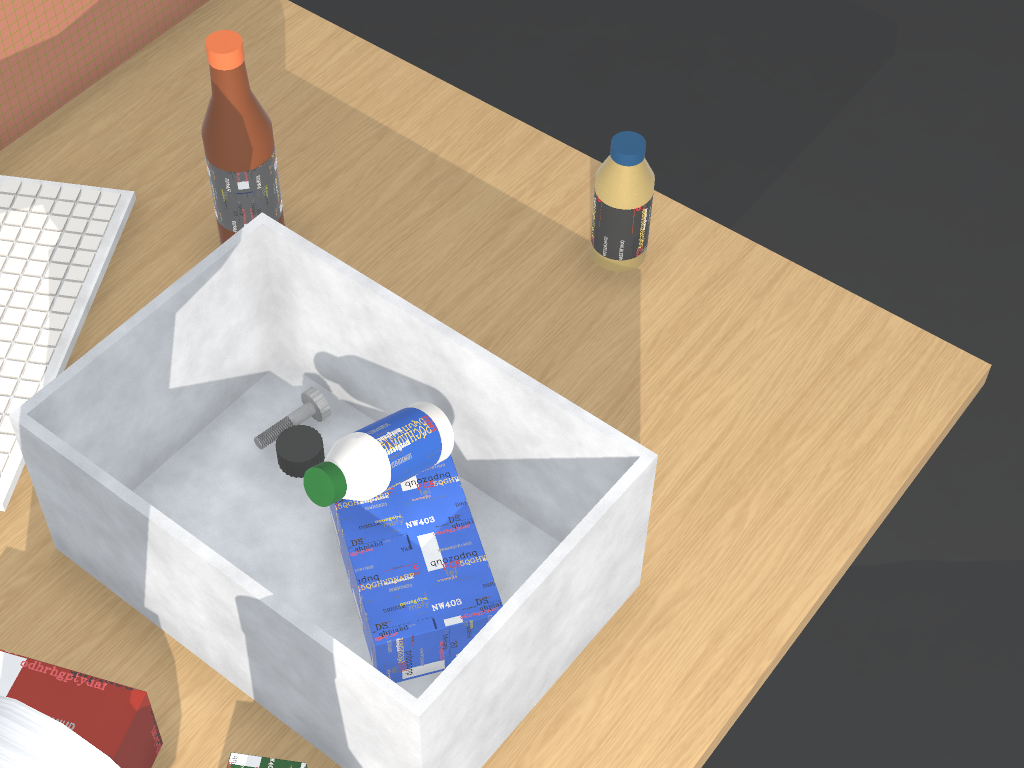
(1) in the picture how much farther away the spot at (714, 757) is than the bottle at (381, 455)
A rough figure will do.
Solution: 0.8 m
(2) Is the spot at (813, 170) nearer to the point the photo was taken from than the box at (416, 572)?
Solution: no
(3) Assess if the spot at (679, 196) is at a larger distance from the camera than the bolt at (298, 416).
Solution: yes
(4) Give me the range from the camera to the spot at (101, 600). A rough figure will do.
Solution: 1.3 m
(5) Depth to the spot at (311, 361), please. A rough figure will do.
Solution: 1.4 m
